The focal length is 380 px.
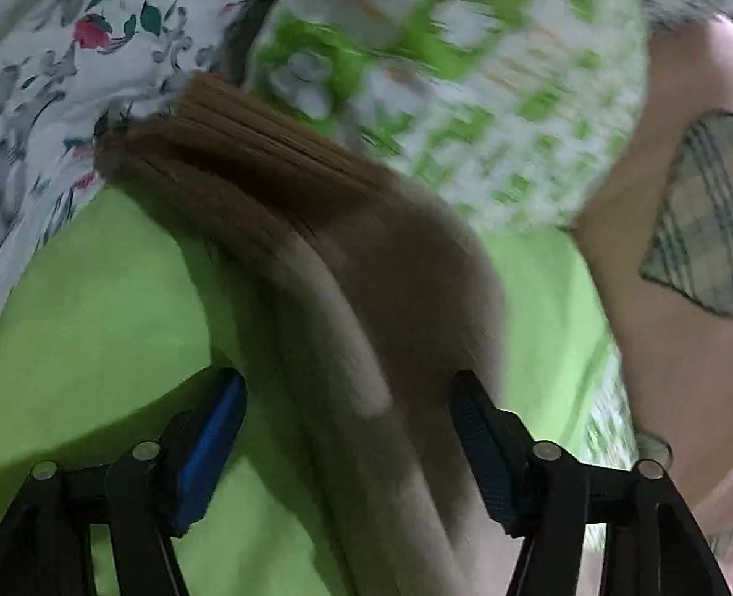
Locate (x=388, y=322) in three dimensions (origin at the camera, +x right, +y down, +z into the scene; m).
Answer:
(0.007, 0.008, 0.121)

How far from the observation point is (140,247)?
4.54 inches

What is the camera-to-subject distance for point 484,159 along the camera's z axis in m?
0.165

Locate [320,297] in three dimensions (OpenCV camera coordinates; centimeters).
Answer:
(-1.4, 0.0, 11.3)

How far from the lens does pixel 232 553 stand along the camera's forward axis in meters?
0.102

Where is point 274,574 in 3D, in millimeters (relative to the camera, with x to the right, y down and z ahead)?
(-32, 100, 108)

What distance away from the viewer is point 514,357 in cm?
24.6

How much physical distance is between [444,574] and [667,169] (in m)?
0.400

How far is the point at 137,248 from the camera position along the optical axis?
114 mm

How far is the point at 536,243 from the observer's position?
315 mm

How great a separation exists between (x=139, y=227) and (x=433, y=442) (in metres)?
0.124

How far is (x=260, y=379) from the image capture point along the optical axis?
5.20 inches

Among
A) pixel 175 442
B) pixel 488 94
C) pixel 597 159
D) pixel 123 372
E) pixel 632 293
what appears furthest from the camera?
pixel 632 293

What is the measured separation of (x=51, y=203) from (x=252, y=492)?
11.5cm

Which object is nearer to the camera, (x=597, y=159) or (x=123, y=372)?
(x=123, y=372)

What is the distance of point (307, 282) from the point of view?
4.48 inches

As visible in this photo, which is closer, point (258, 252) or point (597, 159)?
point (258, 252)

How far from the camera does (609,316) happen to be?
0.372m

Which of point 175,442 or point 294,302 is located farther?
point 294,302

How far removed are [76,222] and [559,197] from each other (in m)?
0.289

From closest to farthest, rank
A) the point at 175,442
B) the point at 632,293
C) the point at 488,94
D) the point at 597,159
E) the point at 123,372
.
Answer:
the point at 175,442 → the point at 123,372 → the point at 488,94 → the point at 597,159 → the point at 632,293

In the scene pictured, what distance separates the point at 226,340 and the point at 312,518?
74mm

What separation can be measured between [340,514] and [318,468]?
0.019 metres
